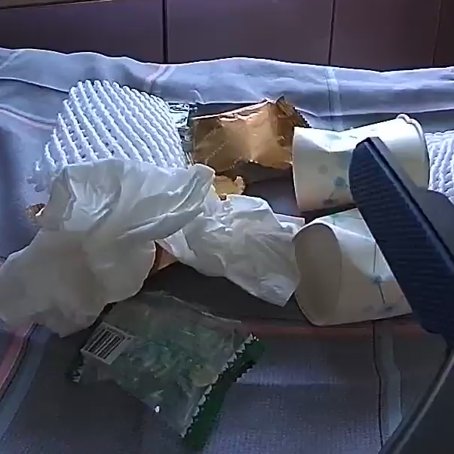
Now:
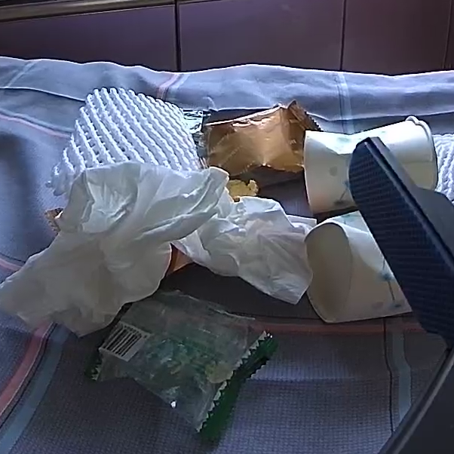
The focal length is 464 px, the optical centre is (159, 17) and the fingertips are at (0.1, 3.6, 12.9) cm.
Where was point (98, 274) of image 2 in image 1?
[80, 273]
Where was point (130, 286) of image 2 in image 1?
[113, 286]
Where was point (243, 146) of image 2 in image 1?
[230, 142]
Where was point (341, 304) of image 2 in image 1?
[330, 306]
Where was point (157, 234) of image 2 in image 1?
[141, 233]
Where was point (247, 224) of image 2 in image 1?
[234, 223]
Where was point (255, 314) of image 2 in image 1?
[241, 317]
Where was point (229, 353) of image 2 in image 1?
[215, 357]
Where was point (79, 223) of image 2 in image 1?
[61, 221]
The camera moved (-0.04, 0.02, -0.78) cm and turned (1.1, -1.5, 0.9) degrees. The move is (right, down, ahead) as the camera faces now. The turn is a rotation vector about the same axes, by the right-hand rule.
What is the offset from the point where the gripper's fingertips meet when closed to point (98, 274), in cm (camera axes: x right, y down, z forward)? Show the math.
Match in image 1: (80, 273)
Lens distortion: too large to triangulate
Depth by eye: about 18.2 cm
Right of the camera: about -2.7 cm
Down from the camera: about 11.4 cm
Offset = (right, down, depth) - fingertips = (-2.7, 11.4, 18.2) - (0.1, 3.6, 12.9) = (-2.8, 7.8, 5.3) cm
Between the fingers? no
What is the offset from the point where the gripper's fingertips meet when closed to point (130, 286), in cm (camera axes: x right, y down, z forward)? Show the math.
Match in image 1: (113, 286)
Lens distortion: significant, but it mostly cancels in the depth
With the camera's turn undone = (113, 286) rotated by (-1.1, 1.5, -0.9) degrees = (129, 298)
Shift in y = 298 - 286 = 12 px
Pixels from centre = 298 - 17 = 281 px
Depth = (focal length * move down - pixels from centre * move ahead) / shift = (464 * 0.02 - 281 * (-0.78)) / 12 = (9.28 - (-219.18)) / 12 = 228.46 / 12 = 19.0 cm
Right of the camera: about -1.4 cm
Down from the camera: about 12.6 cm
Offset = (right, down, depth) - fingertips = (-1.4, 12.6, 19.0) - (0.1, 3.6, 12.9) = (-1.5, 9.0, 6.1) cm
Between the fingers? no
